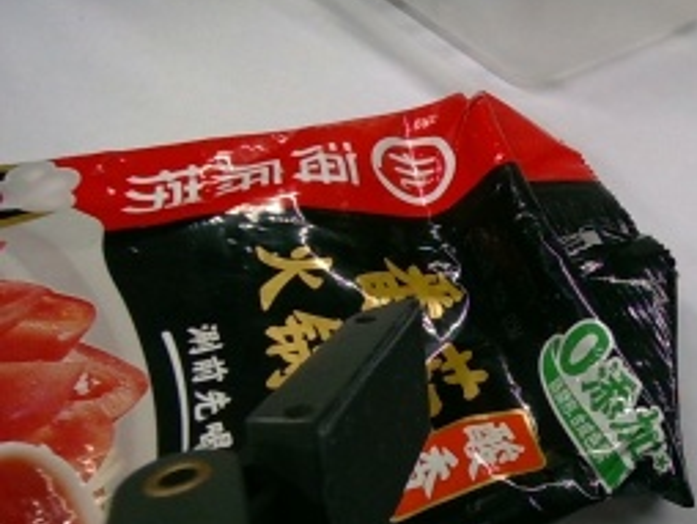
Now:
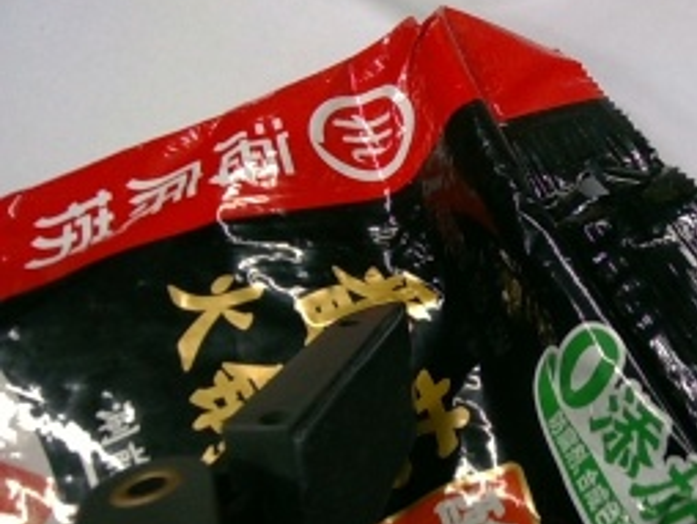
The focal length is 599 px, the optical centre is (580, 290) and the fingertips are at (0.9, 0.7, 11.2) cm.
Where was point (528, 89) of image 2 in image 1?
[544, 163]
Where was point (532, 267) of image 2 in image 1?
[544, 281]
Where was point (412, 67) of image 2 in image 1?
[459, 129]
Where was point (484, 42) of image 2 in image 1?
[514, 123]
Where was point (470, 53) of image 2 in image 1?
[506, 129]
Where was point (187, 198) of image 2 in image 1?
[272, 185]
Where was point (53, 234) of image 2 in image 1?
[146, 190]
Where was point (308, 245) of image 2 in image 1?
[366, 239]
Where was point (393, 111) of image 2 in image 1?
[438, 156]
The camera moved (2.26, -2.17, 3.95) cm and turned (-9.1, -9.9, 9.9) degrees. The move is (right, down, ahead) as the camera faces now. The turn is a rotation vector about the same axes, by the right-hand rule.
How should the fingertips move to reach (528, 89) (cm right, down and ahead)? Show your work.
Same point in image 1: (544, 163)
Lens distortion: small
Without the rotation = (544, 163) rotated by (9.1, 9.9, -9.9) degrees = (617, 59)
Shift in x = 617 − 528 = 89 px
Pixels from centre = 617 − 580 = 37 px
Depth = (focal length × move right − pixels from centre × move ahead) / shift = (599 × 2.26 − 37 × 3.95) / 89 = (1353.74 − 146.15) / 89 = 1207.59 / 89 = 13.6 cm
Right of the camera = (x − centre x) × depth / focal length = (528 − 580) × 13.6 / 599 = -1.2 cm
Down from the camera = (y − centre y) × depth / focal length = (89 − 290) × 13.6 / 599 = -4.6 cm
From the fingertips = (right, down, depth) − fingertips = (-1.2, -4.6, 13.6) − (0.9, 0.7, 11.2) = (-2.1, -5.3, 2.4) cm
Between the fingers? no
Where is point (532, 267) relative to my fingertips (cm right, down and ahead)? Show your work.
Same point in image 1: (544, 281)
Lens distortion: small
Without the rotation = (544, 281) rotated by (9.1, 9.9, -9.9) degrees = (638, 182)
Shift in x = 638 − 532 = 106 px
Pixels from centre = 638 − 580 = 58 px
Depth = (focal length × move right − pixels from centre × move ahead) / shift = (599 × 2.26 − 58 × 3.95) / 106 = (1353.74 − 229.1) / 106 = 1124.64 / 106 = 10.6 cm
Right of the camera = (x − centre x) × depth / focal length = (532 − 580) × 10.6 / 599 = -0.8 cm
Down from the camera = (y − centre y) × depth / focal length = (267 − 290) × 10.6 / 599 = -0.4 cm
From the fingertips = (right, down, depth) − fingertips = (-0.8, -0.4, 10.6) − (0.9, 0.7, 11.2) = (-1.7, -1.1, -0.6) cm
Between the fingers? maybe
